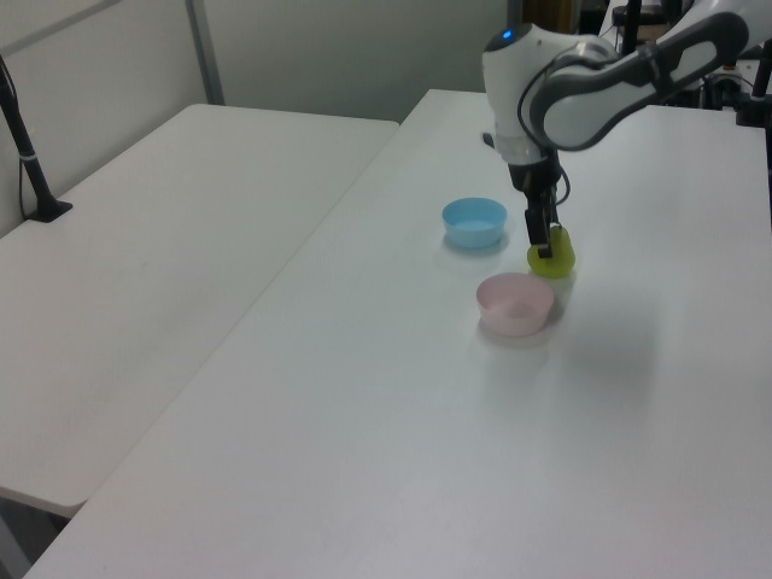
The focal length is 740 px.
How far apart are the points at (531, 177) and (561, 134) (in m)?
0.167
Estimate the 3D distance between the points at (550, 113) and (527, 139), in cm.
12.8
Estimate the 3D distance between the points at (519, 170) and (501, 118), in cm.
8.7
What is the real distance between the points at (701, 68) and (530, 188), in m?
0.309
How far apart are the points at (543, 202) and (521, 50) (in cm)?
23.7
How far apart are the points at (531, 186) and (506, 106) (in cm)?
13.6
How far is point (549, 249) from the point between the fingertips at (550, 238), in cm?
5.3
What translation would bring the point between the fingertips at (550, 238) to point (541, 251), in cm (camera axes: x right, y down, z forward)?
-2.6, 2.4, -4.9
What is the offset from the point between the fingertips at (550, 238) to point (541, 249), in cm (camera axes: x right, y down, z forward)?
-2.7, 2.0, -5.2
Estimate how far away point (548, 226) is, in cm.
111.8
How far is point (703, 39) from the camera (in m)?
0.823
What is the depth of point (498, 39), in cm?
98.2
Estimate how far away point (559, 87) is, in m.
0.894
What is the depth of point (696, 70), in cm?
84.5
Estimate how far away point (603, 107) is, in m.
0.887
